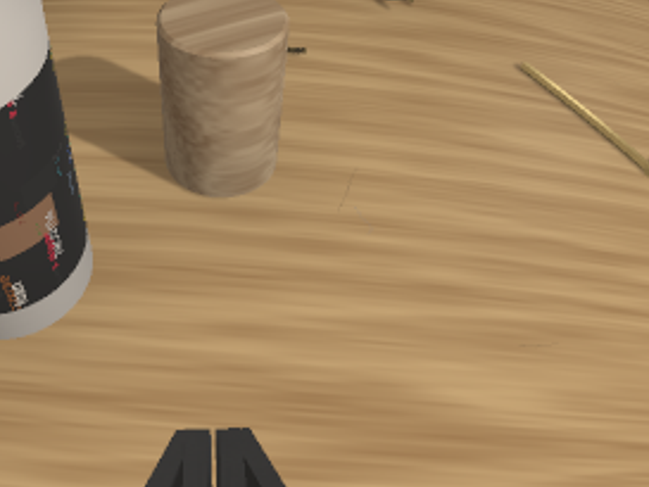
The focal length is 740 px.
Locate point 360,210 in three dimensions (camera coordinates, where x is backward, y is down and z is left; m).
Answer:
(-0.270, -0.012, -0.013)

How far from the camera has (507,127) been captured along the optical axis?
31.2cm

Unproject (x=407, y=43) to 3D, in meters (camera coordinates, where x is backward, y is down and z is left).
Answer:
(-0.340, -0.094, -0.041)

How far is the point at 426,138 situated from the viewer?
0.30 meters

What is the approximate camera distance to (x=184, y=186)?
26.4 centimetres

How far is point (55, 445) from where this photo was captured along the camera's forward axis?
0.20 m

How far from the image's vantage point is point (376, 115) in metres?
0.30

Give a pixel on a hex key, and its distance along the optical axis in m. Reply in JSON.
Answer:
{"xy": [600, 124], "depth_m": 0.318}

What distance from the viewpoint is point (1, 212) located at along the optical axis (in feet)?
0.58

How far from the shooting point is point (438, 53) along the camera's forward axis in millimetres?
338

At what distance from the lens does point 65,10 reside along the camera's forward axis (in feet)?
1.08

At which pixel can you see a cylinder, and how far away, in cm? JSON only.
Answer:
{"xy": [222, 86], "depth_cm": 22.4}
